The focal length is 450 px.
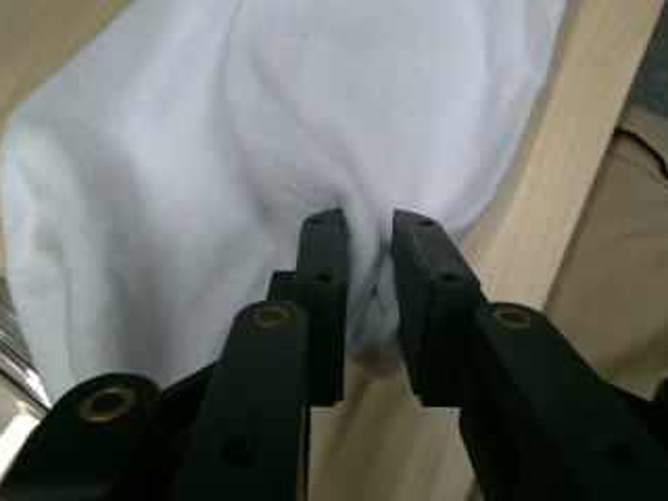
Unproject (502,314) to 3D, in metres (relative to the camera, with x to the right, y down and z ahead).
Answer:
(0.027, 0.010, 0.072)

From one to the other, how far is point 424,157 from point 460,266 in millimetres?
37

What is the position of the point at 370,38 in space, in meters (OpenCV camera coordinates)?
(0.009, -0.051, 0.109)

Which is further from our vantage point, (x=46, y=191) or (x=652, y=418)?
(x=46, y=191)

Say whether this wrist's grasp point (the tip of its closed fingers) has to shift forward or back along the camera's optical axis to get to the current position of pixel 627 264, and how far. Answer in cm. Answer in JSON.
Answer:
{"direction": "forward", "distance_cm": 4.6}

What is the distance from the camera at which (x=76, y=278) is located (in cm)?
8.6

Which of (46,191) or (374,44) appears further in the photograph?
(374,44)

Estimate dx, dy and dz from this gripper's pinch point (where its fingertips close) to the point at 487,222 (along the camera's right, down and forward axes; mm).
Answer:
(28, -14, 3)

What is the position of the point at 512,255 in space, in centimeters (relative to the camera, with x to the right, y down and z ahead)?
(4.7, 0.1, 11.8)

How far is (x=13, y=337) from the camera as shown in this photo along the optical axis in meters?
0.107

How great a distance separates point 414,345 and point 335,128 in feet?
0.173

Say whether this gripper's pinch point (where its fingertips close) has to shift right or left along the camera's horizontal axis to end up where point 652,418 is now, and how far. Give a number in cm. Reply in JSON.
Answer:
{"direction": "right", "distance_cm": 3.0}

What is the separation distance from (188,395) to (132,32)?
0.085 meters

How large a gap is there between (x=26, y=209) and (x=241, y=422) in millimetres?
66

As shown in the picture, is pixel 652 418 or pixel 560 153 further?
pixel 560 153

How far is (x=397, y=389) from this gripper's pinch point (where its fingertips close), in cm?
2.7

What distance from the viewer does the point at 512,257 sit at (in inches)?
4.62

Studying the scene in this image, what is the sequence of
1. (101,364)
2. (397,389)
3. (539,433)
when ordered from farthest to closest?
1. (397,389)
2. (101,364)
3. (539,433)

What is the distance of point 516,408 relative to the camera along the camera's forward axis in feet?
0.187

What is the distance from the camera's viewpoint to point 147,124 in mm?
101

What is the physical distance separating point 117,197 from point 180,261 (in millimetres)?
19

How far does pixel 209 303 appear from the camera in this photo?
3.80 inches

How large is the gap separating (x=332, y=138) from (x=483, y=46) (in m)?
0.047

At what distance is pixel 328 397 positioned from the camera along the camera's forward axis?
77 mm

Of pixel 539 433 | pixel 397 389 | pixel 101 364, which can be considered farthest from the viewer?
pixel 397 389

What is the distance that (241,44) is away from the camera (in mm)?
105

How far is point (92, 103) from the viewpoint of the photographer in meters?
0.099
